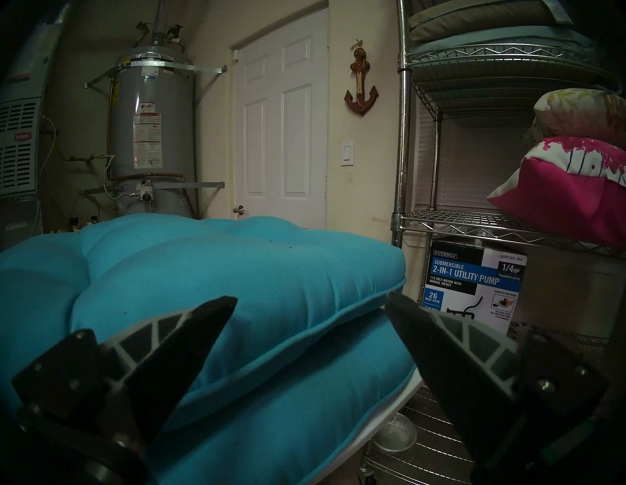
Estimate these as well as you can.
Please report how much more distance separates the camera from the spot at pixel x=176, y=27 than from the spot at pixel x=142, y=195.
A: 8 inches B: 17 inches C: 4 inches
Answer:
A
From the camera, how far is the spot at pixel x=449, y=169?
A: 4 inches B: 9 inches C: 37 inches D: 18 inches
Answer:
C
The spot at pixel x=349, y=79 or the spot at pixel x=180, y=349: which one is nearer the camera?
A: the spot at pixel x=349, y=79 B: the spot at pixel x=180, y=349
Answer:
B
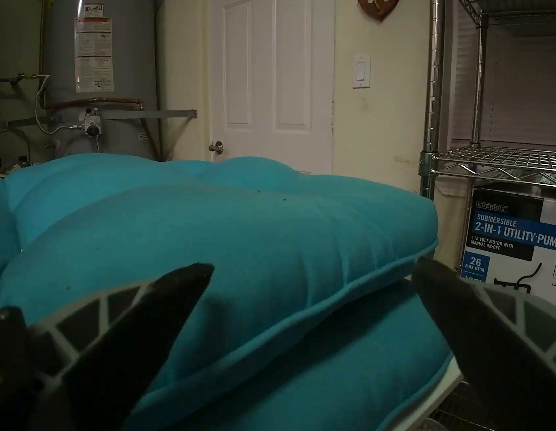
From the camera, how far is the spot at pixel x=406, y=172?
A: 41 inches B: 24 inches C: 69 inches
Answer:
A
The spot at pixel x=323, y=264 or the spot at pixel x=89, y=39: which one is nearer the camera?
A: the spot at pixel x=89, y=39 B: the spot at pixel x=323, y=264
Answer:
B
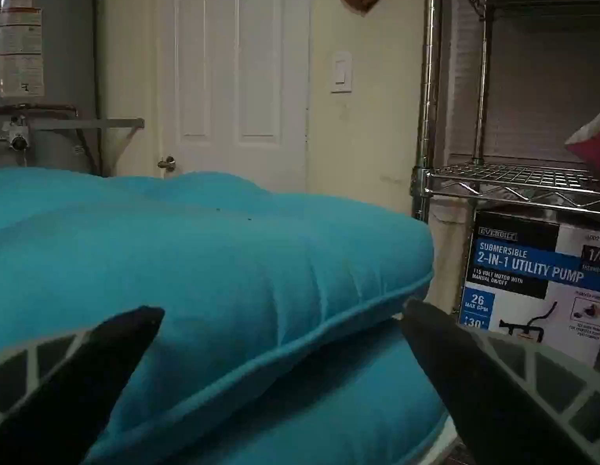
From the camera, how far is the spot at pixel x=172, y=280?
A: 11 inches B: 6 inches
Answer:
B
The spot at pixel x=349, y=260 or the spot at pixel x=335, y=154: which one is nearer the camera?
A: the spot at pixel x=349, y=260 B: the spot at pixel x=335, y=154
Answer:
A
